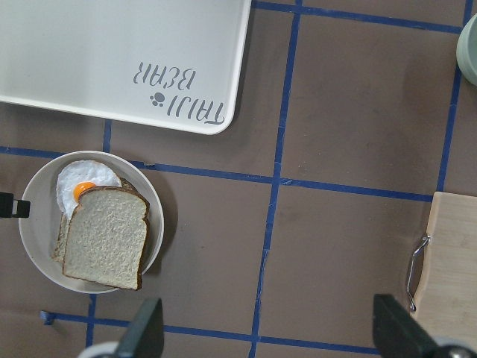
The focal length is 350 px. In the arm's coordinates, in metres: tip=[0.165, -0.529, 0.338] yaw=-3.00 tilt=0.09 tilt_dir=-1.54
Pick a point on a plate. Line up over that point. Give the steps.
Plate: at (39, 229)
Spot straight below the gripper: (247, 213)
Offset right in the image: about -0.294 m
Offset up in the image: about -0.016 m
Image right, in the arm's axes = (cos(yaw), sin(yaw)) = (cos(-3.00), sin(-3.00)) = (-0.990, -0.141)
Image up, in the arm's axes = (-sin(yaw), cos(yaw)) = (0.141, -0.990)
Move = offset right * image right + offset up * image up = -0.294 * (-0.990, -0.141) + (-0.016) * (0.141, -0.990) = (0.289, 0.057) m
New position = tip + move = (0.165, -0.529) + (0.289, 0.057) = (0.454, -0.472) m
Length of the move = sqrt(0.289^2 + 0.057^2) = 0.295 m
Lined up already (within 0.02 m)? 0.295 >= 0.02, so no
